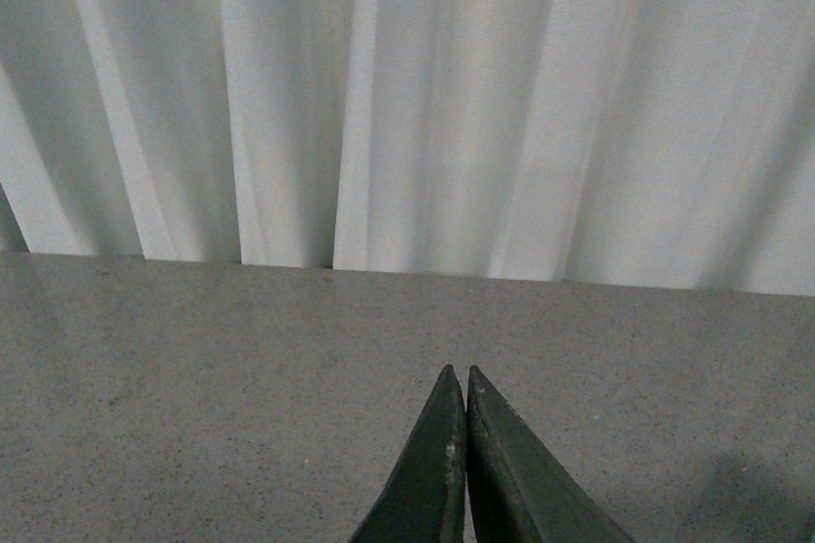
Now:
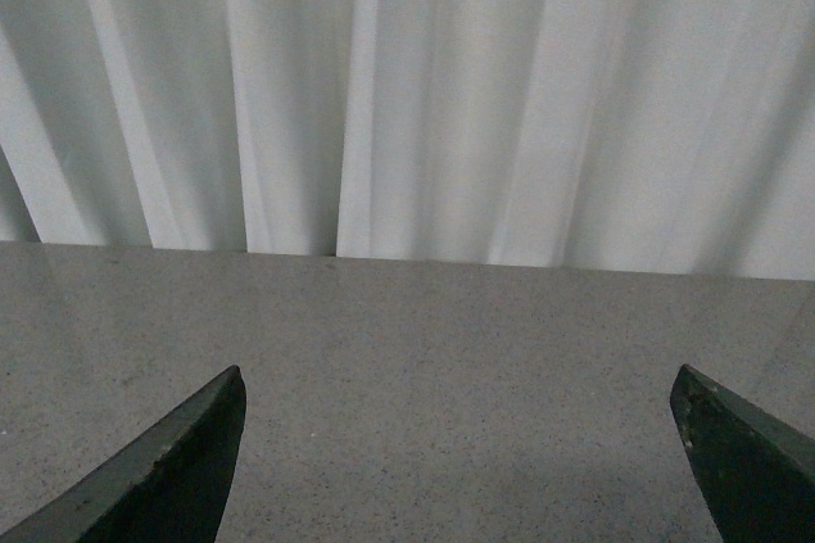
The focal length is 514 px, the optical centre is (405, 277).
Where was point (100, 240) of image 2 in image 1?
[90, 250]
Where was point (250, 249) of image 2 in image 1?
[245, 261]
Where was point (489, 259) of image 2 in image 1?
[490, 273]
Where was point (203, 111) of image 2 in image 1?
[196, 118]
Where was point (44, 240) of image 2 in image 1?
[32, 250]
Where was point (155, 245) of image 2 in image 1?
[147, 256]
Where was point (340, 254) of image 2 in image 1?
[337, 267]
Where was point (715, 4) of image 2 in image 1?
[725, 15]
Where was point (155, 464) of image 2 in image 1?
on the gripper
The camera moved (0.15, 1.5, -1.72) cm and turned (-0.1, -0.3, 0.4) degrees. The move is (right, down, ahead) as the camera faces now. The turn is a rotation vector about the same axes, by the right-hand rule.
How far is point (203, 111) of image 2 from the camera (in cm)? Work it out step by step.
Same point in image 1: (196, 118)
Lens distortion: small
With the camera's turn undone = (196, 118) rotated by (0.1, 0.3, -0.4) degrees = (198, 119)
Shift in y = 119 − 111 = 8 px, too small to triangulate
Depth by eye ≈ 61.6 cm
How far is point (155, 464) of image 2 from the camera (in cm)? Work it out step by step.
Same point in image 1: it moves with the camera, so can't triangulate
Depth by eye ≈ 7.1 cm
